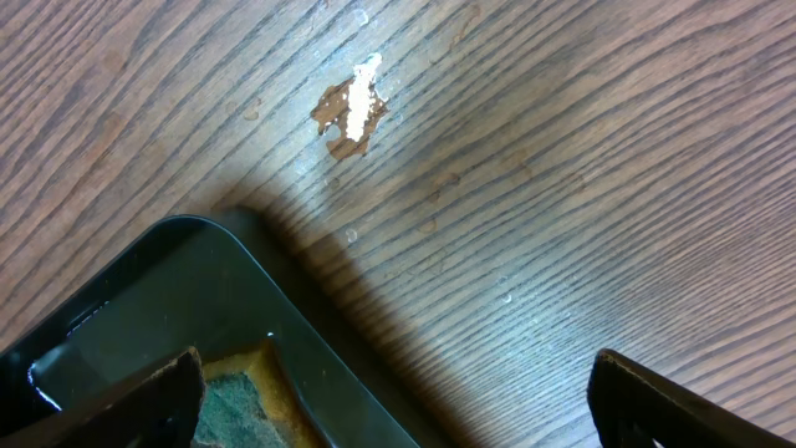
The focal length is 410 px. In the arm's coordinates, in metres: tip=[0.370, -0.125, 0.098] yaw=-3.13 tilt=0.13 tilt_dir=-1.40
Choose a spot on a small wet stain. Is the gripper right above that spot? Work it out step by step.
Small wet stain: pixel (350, 110)
Going straight down, the gripper lands at: (400, 230)
Offset right in the image ≈ -0.022 m
Offset up in the image ≈ 0.056 m
Image right, in the arm's axes = (cos(yaw), sin(yaw)) = (cos(-3.13), sin(-3.13)) = (-1.000, -0.012)
Image up, in the arm's axes = (-sin(yaw), cos(yaw)) = (0.012, -1.000)
Move = offset right × image right + offset up × image up = -0.022 × (-1.000, -0.012) + 0.056 × (0.012, -1.000) = (0.023, -0.056) m
Target = tip + move = (0.370, -0.125) + (0.023, -0.056) = (0.393, -0.181) m
Length of the move = √(0.023² + (-0.056)²) = 0.061 m
Lined up (within 0.02 m)? 0.061 ≥ 0.02, so no
